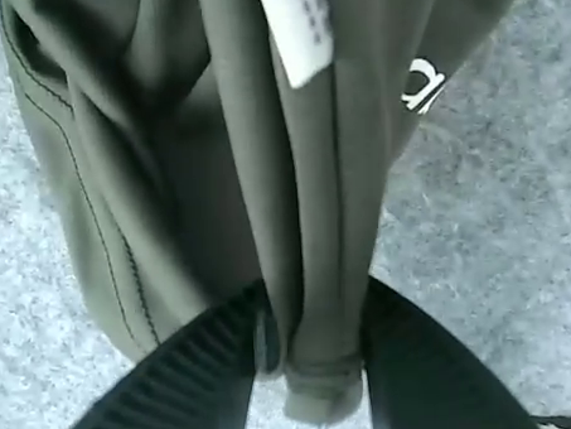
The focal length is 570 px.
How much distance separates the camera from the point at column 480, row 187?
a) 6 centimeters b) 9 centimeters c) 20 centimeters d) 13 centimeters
c) 20 centimeters
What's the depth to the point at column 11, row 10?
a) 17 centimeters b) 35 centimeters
a) 17 centimeters
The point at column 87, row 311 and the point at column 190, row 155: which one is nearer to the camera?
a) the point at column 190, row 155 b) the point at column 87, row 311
a) the point at column 190, row 155
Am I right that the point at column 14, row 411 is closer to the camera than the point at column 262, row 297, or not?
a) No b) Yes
a) No
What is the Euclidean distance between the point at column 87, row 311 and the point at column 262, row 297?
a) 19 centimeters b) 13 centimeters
b) 13 centimeters
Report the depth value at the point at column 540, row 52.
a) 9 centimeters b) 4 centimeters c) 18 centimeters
c) 18 centimeters
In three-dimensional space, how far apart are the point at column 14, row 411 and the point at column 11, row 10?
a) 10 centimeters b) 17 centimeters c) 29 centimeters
b) 17 centimeters
